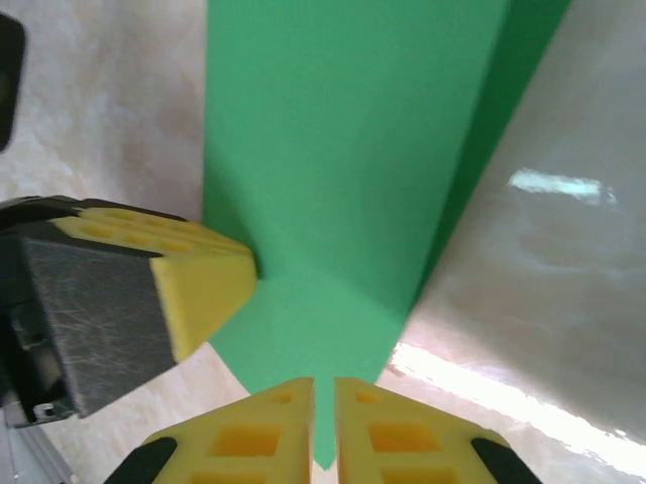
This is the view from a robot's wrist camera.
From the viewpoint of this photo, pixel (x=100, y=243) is 10.8 centimetres away.
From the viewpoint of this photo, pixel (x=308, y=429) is 7.0 centimetres away.
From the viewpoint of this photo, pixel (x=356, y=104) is 11.3 centimetres away.
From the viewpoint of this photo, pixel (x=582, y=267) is 8.5 centimetres away.
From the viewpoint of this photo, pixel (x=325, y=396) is 14.1 centimetres away.
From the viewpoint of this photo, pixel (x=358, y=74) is 11.1 centimetres away.
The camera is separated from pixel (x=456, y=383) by 10.9 centimetres.
